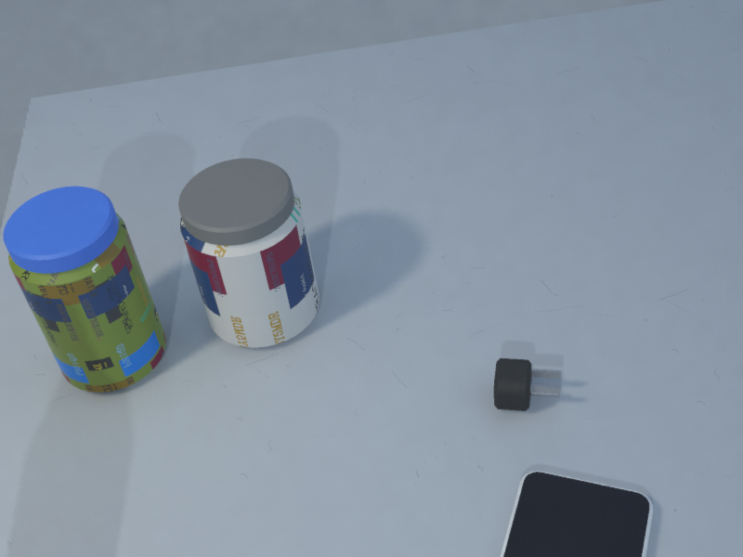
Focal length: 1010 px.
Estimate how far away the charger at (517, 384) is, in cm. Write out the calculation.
True span ≈ 4.0 cm
Edge pixels: (494, 383), (559, 386)
Apparent span = √((559 - 494)² + (386 - 383)²) = 65 px
Depth = focal length × true span / apparent span = 1010 × 4.0 / 65 = 62.2 cm
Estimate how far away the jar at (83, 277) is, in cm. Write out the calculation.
True span ≈ 14.0 cm
Edge pixels: (42, 193), (134, 382)
Apparent span = √((134 - 42)² + (382 - 193)²) = 210 px
Depth = focal length × true span / apparent span = 1010 × 14.0 / 210 = 67.3 cm
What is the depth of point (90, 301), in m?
0.63
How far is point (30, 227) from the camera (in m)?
0.62
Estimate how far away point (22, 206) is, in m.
0.64
